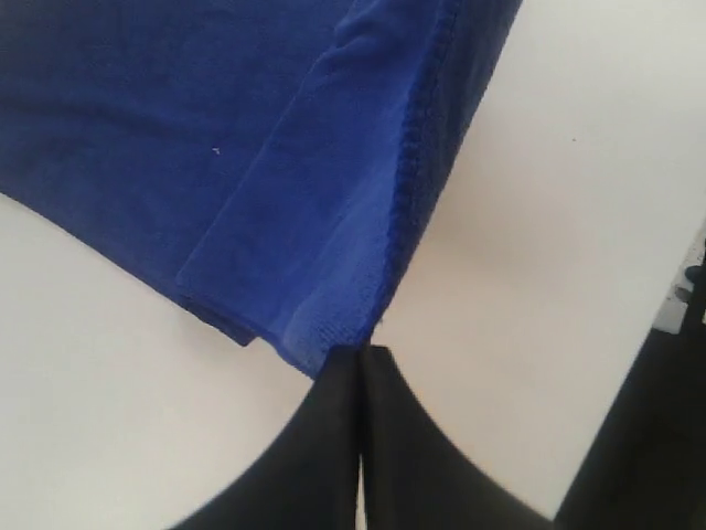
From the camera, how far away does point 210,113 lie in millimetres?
386

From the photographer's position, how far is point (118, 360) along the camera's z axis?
14.16 inches

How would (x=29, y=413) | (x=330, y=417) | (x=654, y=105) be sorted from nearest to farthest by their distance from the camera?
(x=330, y=417)
(x=29, y=413)
(x=654, y=105)

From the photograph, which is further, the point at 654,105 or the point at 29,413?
the point at 654,105

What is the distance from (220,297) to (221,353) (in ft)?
0.12

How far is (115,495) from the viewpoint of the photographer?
34.4 centimetres

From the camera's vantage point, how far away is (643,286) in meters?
0.39

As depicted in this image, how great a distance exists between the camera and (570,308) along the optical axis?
384mm

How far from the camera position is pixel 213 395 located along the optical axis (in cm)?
35.9

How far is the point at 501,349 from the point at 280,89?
9.48 inches

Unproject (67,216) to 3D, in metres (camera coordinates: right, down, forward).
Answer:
(-0.192, -0.016, 0.371)

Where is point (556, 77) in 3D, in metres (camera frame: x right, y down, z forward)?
(0.156, -0.124, 0.417)

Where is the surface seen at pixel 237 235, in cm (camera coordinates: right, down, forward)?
(-7.8, -0.3, 37.4)

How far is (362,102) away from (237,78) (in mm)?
91

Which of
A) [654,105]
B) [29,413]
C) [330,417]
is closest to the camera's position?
[330,417]

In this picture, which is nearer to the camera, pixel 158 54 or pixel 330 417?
pixel 330 417

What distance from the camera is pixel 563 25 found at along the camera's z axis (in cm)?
42.6

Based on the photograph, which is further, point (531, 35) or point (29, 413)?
point (531, 35)

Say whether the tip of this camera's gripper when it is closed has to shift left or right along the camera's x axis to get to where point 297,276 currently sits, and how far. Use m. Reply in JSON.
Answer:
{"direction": "left", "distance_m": 0.038}

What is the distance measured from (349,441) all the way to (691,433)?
48.0 centimetres

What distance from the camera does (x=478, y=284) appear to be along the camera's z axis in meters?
0.38

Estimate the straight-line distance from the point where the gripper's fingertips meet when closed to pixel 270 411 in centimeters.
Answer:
25.8

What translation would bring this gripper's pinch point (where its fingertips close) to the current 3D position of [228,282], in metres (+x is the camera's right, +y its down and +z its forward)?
(-0.084, -0.004, 0.248)

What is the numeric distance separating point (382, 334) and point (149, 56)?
25.4 centimetres

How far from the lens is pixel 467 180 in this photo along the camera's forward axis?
0.40m

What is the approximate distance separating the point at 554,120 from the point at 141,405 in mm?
353

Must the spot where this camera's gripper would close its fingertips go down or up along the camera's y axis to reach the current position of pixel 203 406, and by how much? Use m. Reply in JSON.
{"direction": "down", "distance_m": 0.077}
